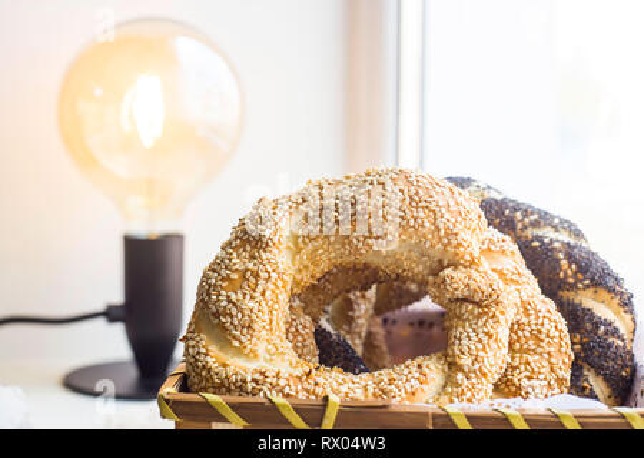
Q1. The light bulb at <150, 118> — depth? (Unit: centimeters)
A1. 64 cm or so.

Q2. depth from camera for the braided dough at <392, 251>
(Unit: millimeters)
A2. Looks like 440 mm.

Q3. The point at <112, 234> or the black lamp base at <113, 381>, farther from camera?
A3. Looks like the point at <112, 234>.

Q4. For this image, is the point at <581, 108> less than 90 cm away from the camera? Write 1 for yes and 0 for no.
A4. 1

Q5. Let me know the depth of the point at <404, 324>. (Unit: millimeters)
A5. I'd estimate 527 mm.

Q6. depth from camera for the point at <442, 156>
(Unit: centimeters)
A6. I'd say 74 cm.

